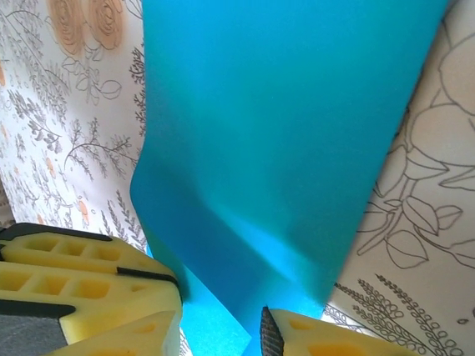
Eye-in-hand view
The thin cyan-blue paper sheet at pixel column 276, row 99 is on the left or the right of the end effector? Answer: right
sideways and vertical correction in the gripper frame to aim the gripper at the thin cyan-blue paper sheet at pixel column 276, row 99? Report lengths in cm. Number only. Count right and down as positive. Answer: [1.4, -5.9]
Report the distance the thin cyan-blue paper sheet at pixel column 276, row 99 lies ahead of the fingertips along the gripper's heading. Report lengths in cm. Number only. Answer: 2.0
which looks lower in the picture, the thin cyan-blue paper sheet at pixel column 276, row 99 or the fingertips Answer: the fingertips
